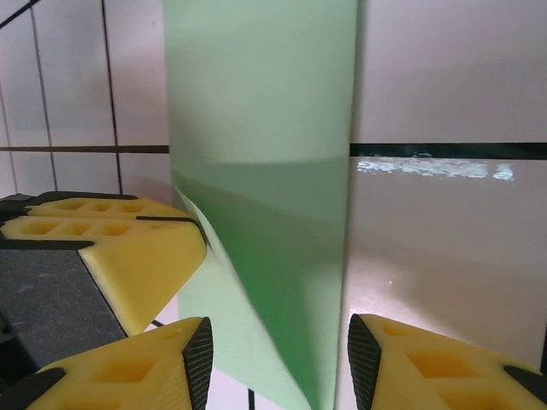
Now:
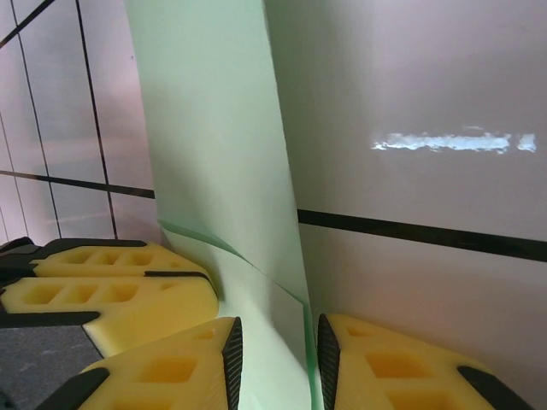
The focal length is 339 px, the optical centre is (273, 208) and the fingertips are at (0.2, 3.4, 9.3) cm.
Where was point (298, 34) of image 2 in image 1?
out of view
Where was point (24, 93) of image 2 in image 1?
[30, 65]
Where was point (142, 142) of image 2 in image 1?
[160, 101]
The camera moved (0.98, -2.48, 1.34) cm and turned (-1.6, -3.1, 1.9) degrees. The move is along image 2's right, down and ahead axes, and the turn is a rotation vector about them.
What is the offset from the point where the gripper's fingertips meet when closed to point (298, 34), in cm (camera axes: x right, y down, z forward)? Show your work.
Match in image 1: out of view, so can't triangulate
Depth ≈ 8.6 cm
Right of the camera = (x − centre x) × depth / focal length = (298 − 273) × 8.6 / 339 = 0.6 cm
Down from the camera = (y − centre y) × depth / focal length = (34 − 208) × 8.6 / 339 = -4.4 cm
Offset = (right, down, depth) − fingertips = (0.6, -4.4, 8.6) − (0.2, 3.4, 9.3) = (0.4, -7.8, -0.7) cm
Between the fingers? no
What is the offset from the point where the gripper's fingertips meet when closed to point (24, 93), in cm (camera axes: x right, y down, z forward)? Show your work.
Match in image 1: (30, 65)
Lens distortion: small
With the camera's turn undone = (30, 65) rotated by (1.6, 3.1, -1.9) degrees = (50, 67)
Shift in x = 50 − 24 = 26 px
Pixels from centre = 50 − 273 = -223 px
Depth = (focal length × move right − pixels from centre × move ahead) / shift = (339 × 0.98 − (-223) × 1.34) / 26 = (332.22 − (-298.82)) / 26 = 631.04 / 26 = 24.3 cm
Right of the camera ≈ -18.1 cm
Down from the camera ≈ -8.4 cm
Offset = (right, down, depth) − fingertips = (-18.1, -8.4, 24.3) − (0.2, 3.4, 9.3) = (-18.3, -11.8, 15.0) cm
Between the fingers? no
